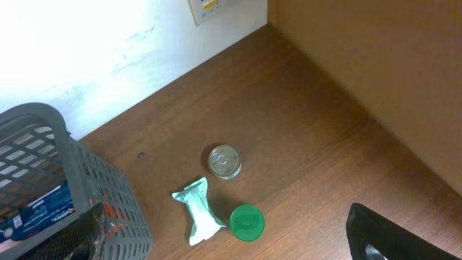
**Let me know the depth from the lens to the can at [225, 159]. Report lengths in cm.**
53.9 cm.

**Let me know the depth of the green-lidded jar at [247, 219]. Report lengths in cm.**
43.5 cm.

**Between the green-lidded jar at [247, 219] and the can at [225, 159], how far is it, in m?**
0.148 m.

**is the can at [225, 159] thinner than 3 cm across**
No.

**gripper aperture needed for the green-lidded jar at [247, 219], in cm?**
6.4 cm.

